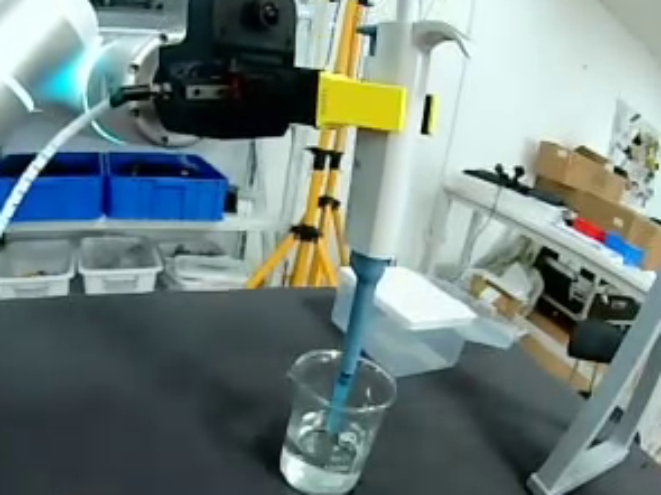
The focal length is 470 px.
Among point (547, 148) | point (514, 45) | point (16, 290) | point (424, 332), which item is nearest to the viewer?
point (424, 332)

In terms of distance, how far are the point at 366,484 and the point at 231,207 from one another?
157.9 centimetres

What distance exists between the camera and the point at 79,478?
243mm

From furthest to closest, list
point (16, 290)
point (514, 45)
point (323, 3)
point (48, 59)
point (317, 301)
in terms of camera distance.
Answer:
point (514, 45)
point (323, 3)
point (16, 290)
point (317, 301)
point (48, 59)

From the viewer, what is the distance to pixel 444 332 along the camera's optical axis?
0.475m

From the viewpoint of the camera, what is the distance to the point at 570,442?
32.1 centimetres

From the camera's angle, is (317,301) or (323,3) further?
(323,3)

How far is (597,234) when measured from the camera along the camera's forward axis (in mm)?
1918

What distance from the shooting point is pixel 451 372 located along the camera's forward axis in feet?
1.625

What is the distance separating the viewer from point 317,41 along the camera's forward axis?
1597 mm

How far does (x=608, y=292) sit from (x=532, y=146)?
1.153m

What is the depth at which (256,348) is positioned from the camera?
45.2 centimetres

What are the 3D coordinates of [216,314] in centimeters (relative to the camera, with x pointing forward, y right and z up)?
(49.7, -12.3, -7.2)

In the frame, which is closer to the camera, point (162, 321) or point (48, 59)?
point (48, 59)

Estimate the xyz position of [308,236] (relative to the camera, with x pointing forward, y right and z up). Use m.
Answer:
(1.726, -0.081, 0.041)

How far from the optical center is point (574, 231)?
1963 mm

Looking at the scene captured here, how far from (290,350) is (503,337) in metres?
0.270

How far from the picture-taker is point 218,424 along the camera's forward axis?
1.090 ft

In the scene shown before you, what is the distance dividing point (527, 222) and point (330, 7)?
1261 mm

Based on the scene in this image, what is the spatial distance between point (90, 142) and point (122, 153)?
15.4cm

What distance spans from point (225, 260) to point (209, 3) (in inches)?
69.80

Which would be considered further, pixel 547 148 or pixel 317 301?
pixel 547 148

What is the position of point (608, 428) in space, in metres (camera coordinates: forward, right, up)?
(0.447, 0.330, -0.181)
